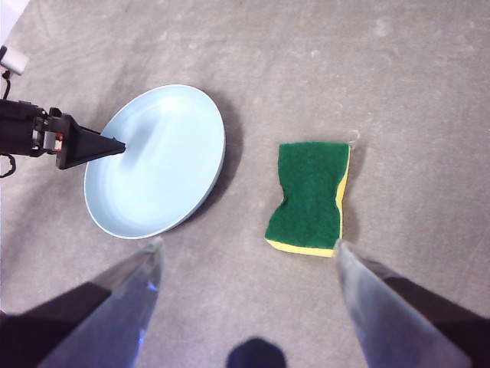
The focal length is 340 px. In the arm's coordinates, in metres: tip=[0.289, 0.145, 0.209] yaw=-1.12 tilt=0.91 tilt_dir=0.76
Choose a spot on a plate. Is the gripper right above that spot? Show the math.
Plate: at (164, 165)
Where the gripper would land: (331, 314)
Offset right in the picture ≈ -0.185 m
Offset up in the picture ≈ 0.176 m
Picture right, in the arm's axes = (cos(yaw), sin(yaw)) = (cos(-1.12), sin(-1.12)) = (0.436, -0.900)
Picture up, in the arm's axes = (-sin(yaw), cos(yaw)) = (0.900, 0.436)
Move = offset right * picture right + offset up * picture up = -0.185 * (0.436, -0.900) + 0.176 * (0.900, 0.436) = (0.078, 0.243) m
Target = tip + move = (0.289, 0.145) + (0.078, 0.243) = (0.367, 0.388) m
Length of the move = sqrt(0.078^2 + 0.243^2) = 0.255 m
Lined up (within 0.02 m)? 0.255 >= 0.02, so no
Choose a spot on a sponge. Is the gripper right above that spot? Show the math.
Sponge: at (311, 196)
Where the gripper would land: (331, 314)
Offset right in the picture ≈ -0.003 m
Offset up in the picture ≈ 0.093 m
Picture right, in the arm's axes = (cos(yaw), sin(yaw)) = (cos(-1.12), sin(-1.12)) = (0.436, -0.900)
Picture up, in the arm's axes = (-sin(yaw), cos(yaw)) = (0.900, 0.436)
Move = offset right * picture right + offset up * picture up = -0.003 * (0.436, -0.900) + 0.093 * (0.900, 0.436) = (0.082, 0.043) m
Target = tip + move = (0.289, 0.145) + (0.082, 0.043) = (0.371, 0.188) m
Length of the move = sqrt(0.082^2 + 0.043^2) = 0.093 m
Lined up (within 0.02 m)? 0.093 >= 0.02, so no
